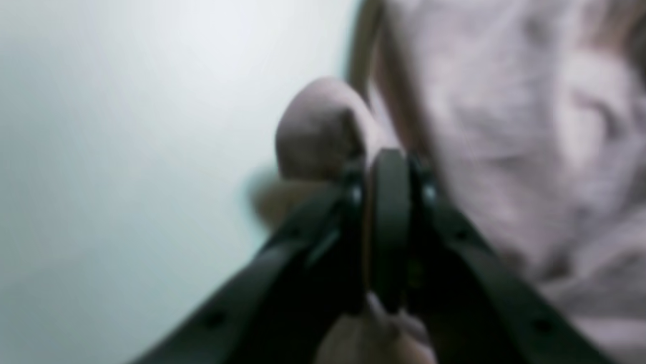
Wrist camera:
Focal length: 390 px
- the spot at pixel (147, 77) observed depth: 14 cm.
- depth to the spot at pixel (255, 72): 15 cm.
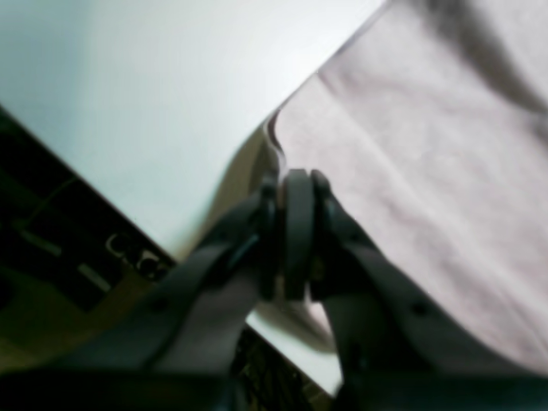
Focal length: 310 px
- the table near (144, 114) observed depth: 13 cm.
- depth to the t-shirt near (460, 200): 17 cm.
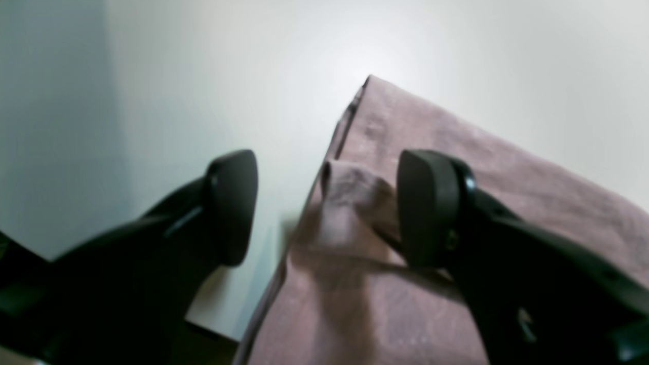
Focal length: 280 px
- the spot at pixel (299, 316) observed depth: 14 cm.
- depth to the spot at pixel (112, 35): 15 cm.
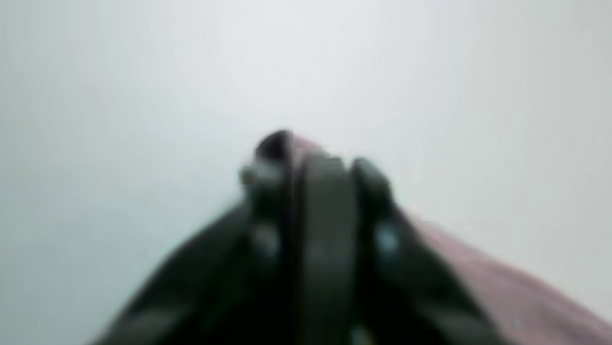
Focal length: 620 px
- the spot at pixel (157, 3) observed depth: 13 cm.
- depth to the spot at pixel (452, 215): 14 cm.
